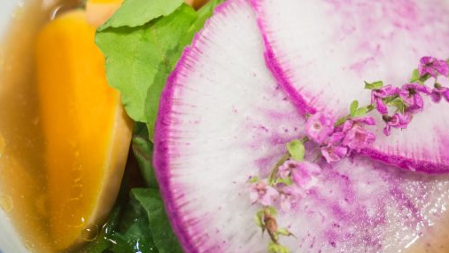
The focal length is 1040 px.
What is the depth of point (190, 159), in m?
0.214
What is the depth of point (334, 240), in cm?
21.7
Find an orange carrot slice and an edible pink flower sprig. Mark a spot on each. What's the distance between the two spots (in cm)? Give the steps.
Orange carrot slice: at (79, 128), depth ≈ 24.2 cm
Edible pink flower sprig: at (344, 140), depth ≈ 21.5 cm
Offset across the image ≈ 6.0 cm
Depth offset = 24.2 - 21.5 = 2.7 cm
Straight-line distance = sqrt(offset across the image^2 + depth offset^2) = sqrt(6.0^2 + 2.7^2) = 6.6 cm
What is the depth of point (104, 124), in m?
0.237
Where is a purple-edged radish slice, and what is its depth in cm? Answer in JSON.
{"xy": [335, 227], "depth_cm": 21.8}
